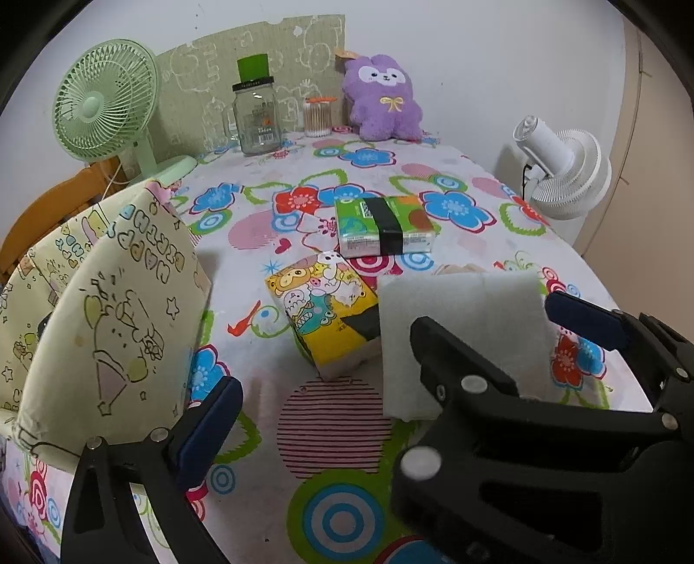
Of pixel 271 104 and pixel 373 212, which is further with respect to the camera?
pixel 271 104

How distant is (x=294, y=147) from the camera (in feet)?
1.32

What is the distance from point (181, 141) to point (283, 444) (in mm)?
639

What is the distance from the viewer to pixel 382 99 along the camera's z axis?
368mm

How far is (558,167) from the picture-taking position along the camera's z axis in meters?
0.44

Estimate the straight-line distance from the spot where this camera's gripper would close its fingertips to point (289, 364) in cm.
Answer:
3.8

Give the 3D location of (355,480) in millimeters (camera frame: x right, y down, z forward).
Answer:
(3, 84, 106)

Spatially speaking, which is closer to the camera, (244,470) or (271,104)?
(244,470)

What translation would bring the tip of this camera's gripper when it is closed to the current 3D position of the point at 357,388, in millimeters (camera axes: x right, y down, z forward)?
(5, 11, 6)

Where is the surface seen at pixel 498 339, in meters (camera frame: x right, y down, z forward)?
(0.071, 0.018, 0.113)

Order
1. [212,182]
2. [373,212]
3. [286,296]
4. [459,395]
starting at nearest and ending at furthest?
[459,395], [286,296], [373,212], [212,182]

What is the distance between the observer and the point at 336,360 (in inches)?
5.02

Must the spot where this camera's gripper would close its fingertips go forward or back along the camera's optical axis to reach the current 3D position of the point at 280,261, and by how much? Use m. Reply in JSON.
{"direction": "forward", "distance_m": 0.074}

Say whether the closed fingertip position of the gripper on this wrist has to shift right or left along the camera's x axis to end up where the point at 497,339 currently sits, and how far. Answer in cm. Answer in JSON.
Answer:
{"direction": "right", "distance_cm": 7.1}

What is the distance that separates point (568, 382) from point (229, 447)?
0.686 feet

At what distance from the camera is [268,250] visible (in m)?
0.21

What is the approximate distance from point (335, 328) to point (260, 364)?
5.3 cm

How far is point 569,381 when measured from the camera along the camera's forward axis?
0.13 metres

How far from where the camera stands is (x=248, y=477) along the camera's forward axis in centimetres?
10.5

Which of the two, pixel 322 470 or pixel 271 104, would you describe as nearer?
pixel 322 470

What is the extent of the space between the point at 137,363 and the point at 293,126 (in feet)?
1.88

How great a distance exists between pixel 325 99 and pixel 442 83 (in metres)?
0.31

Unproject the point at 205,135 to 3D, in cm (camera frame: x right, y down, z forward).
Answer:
(-31.9, -37.2, 44.2)

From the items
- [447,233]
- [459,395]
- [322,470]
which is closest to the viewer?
[459,395]

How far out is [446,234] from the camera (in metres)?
0.22

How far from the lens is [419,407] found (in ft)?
0.37

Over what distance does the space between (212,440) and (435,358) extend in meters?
0.08
